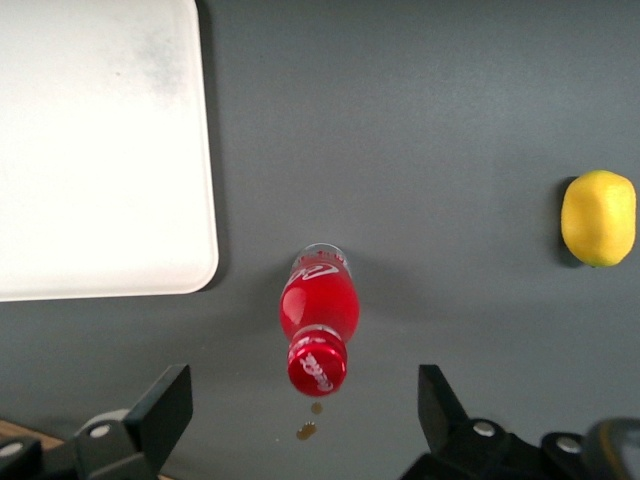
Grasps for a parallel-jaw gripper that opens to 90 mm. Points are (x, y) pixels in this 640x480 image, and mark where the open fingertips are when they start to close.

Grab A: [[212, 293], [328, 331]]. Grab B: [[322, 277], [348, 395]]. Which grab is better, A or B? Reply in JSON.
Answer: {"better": "B", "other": "finger_hits_object"}

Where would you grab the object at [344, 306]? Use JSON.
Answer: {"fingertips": [[248, 342], [384, 327]]}

